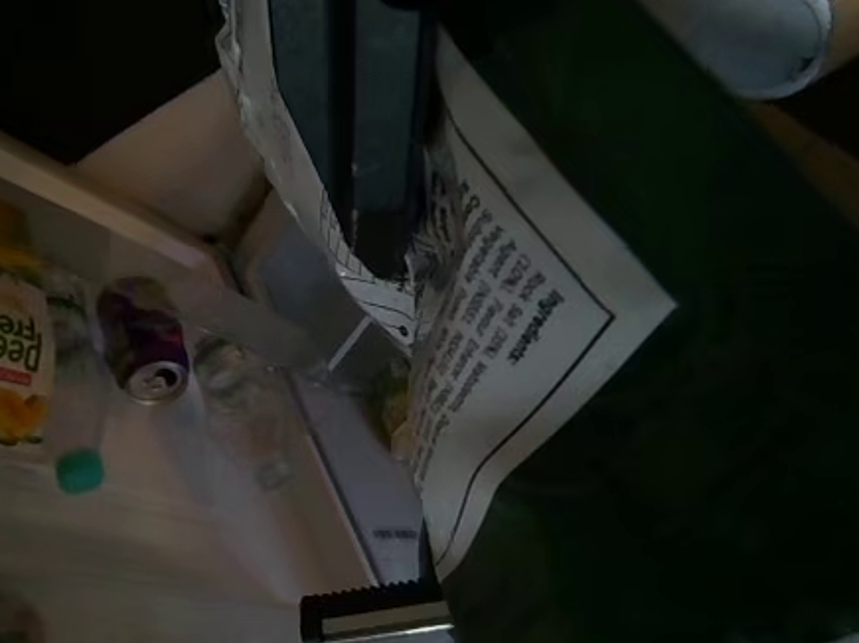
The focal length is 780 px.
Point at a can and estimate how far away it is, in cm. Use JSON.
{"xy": [145, 350], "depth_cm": 64.0}
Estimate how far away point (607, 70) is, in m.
0.07
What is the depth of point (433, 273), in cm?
7.9
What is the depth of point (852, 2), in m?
0.30
